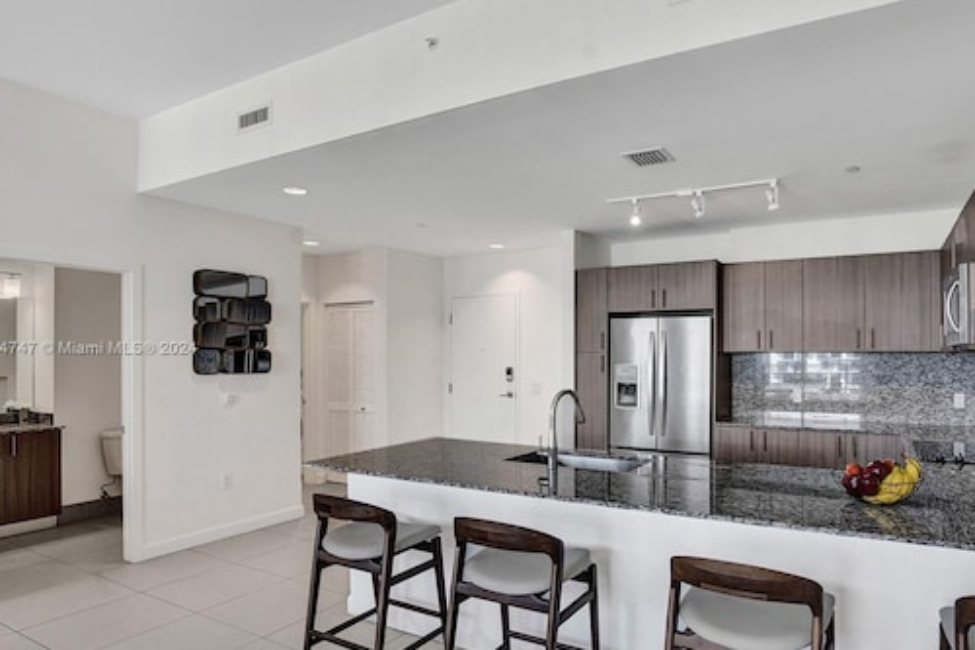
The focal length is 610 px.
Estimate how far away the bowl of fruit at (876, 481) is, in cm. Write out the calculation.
Endpoints: (841, 484), (922, 475)
Actual span ~ 30.0 cm
Span in the image = sqrt((922 - 841)**2 + (484 - 475)**2) = 81 px
Distance = focal length * actual span / span in the image = 610 * 30.0 / 81 = 225.9 cm
